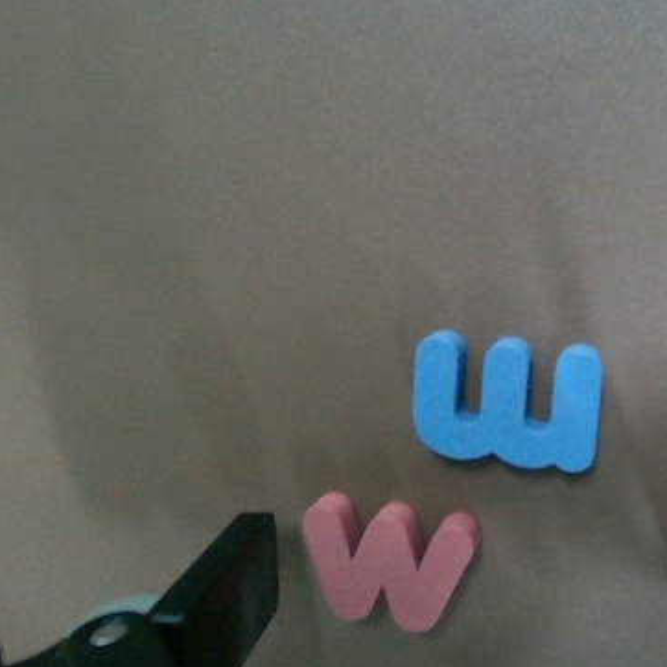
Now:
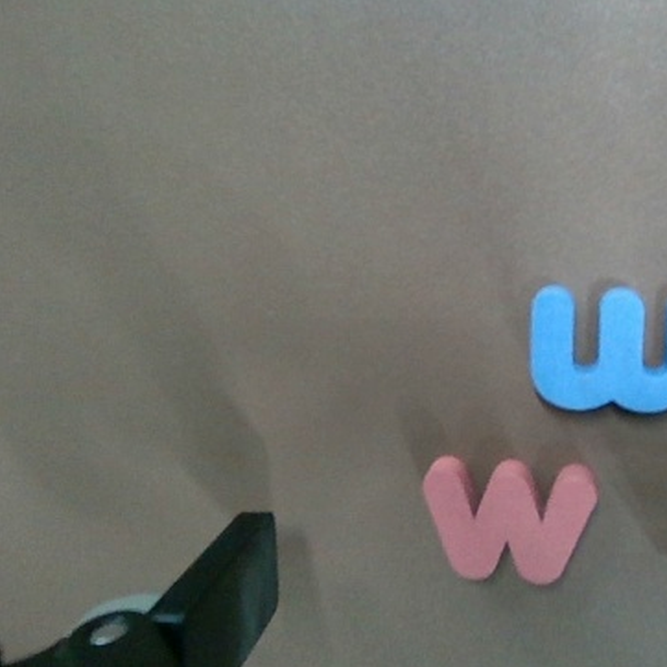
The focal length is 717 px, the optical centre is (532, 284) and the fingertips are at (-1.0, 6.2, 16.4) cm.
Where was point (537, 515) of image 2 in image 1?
[413, 563]
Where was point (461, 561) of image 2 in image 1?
[337, 601]
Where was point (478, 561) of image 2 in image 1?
[353, 603]
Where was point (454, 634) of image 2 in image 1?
out of view
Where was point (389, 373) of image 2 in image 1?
[283, 405]
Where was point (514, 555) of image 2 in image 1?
[390, 600]
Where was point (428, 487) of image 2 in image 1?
[308, 524]
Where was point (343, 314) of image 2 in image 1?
[243, 342]
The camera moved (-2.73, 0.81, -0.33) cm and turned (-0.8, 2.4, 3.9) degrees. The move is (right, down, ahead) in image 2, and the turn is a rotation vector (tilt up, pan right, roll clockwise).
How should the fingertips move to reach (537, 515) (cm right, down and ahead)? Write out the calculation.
Match in image 1: (413, 563)
Lens distortion: small
Without the rotation = (413, 563) rotated by (0.8, -2.4, -3.9) degrees = (402, 562)
Parallax in x = 402 - 537 = -135 px
Pixels from centre = 402 - 532 = -130 px
Depth = (focal length × move right - pixels from centre × move ahead) / parallax = (717 × (-2.73) - (-130) × (-0.33)) / (-135) = (-1957.41 - 42.9) / (-135) = -2000.31 / (-135) = 14.8 cm
Right of the camera = (x - centre x) × depth / focal length = (537 - 532) × 14.8 / 717 = 0.1 cm
Down from the camera = (y - centre y) × depth / focal length = (515 - 284) × 14.8 / 717 = 4.8 cm
From the fingertips = (right, down, depth) - fingertips = (0.1, 4.8, 14.8) - (-1.0, 6.2, 16.4) = (1.1, -1.4, -1.6) cm
Between the fingers? maybe
